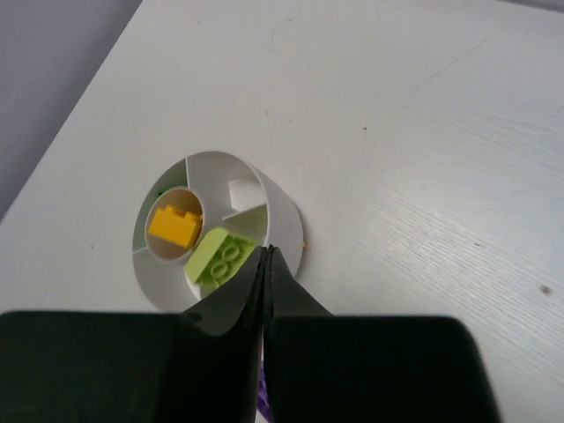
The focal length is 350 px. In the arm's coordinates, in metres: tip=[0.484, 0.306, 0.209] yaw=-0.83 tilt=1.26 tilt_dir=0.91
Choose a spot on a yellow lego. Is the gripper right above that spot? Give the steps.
Yellow lego: at (174, 225)
Where the gripper would land: (369, 297)
Gap right in the image: about -0.105 m
Gap up in the image: about 0.041 m
Image right, in the arm's axes = (cos(yaw), sin(yaw)) = (cos(-0.83), sin(-0.83)) = (0.675, -0.738)
Image up, in the arm's axes = (-sin(yaw), cos(yaw)) = (0.738, 0.675)
Move = gap right * image right + gap up * image up = -0.105 * (0.675, -0.738) + 0.041 * (0.738, 0.675) = (-0.041, 0.105) m
New position = tip + move = (0.484, 0.306) + (-0.041, 0.105) = (0.443, 0.411) m
Length of the move = sqrt((-0.041)^2 + 0.105^2) = 0.113 m
Lined up (within 0.02 m)? 0.113 >= 0.02, so no
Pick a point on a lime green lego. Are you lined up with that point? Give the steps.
Lime green lego: at (224, 250)
Where the gripper would land: (369, 297)
Gap right in the image: about -0.075 m
Gap up in the image: about 0.024 m
Image right, in the arm's axes = (cos(yaw), sin(yaw)) = (cos(-0.83), sin(-0.83)) = (0.675, -0.738)
Image up, in the arm's axes = (-sin(yaw), cos(yaw)) = (0.738, 0.675)
Move = gap right * image right + gap up * image up = -0.075 * (0.675, -0.738) + 0.024 * (0.738, 0.675) = (-0.033, 0.072) m
New position = tip + move = (0.484, 0.306) + (-0.033, 0.072) = (0.451, 0.378) m
Length of the move = sqrt((-0.033)^2 + 0.072^2) = 0.079 m
Lined up (within 0.02 m)? 0.079 >= 0.02, so no
